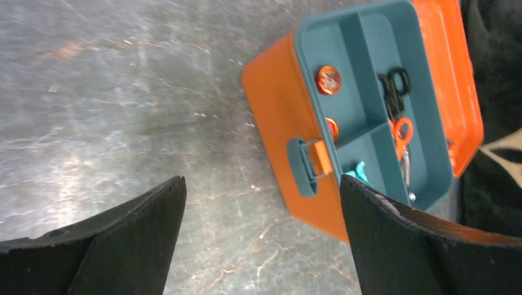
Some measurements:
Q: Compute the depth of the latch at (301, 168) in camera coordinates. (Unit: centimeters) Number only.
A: 20.6
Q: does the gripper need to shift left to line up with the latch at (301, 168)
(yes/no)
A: no
